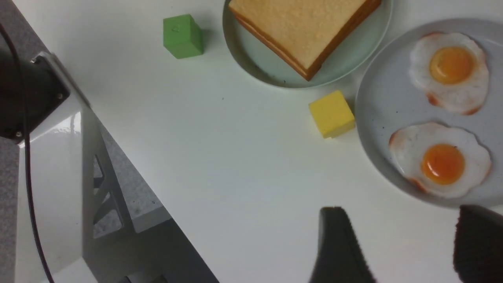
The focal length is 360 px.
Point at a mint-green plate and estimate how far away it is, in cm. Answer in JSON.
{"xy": [259, 61], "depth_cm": 41.8}
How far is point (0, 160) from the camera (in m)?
1.406
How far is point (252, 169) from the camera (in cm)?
39.8
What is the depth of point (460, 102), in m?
0.350
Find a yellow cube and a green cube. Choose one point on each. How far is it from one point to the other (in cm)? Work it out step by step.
Yellow cube: pixel (331, 111), depth ≈ 35.3 cm
Green cube: pixel (182, 32), depth ≈ 41.3 cm
Gap across the image ≈ 18.7 cm
Depth gap = 41.3 − 35.3 = 6.0 cm
Distance = √(gap across the image² + depth gap²) = √(18.7² + 6.0²) = 19.6 cm
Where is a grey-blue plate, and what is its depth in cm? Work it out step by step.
Pixel: (393, 107)
Opposite edges: (428, 23), (428, 202)
Apparent span = 202 − 23 = 179 px
Actual span ≈ 17.9 cm
Distance from the camera = focal length × actual span / apparent span = 360 × 17.9 / 179 = 36.0 cm
